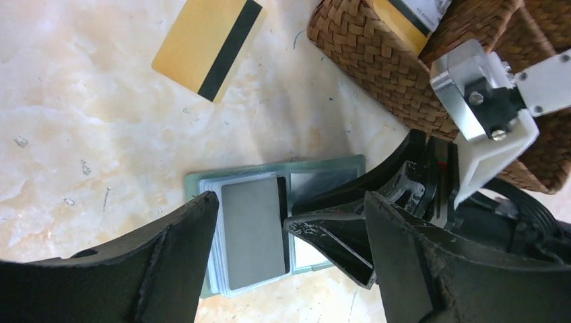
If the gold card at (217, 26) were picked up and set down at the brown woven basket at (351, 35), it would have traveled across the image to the right.
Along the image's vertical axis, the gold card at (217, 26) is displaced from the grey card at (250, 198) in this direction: up.
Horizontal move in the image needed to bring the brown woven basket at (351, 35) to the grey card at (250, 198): left.
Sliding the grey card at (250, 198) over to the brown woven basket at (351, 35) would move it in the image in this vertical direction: up.
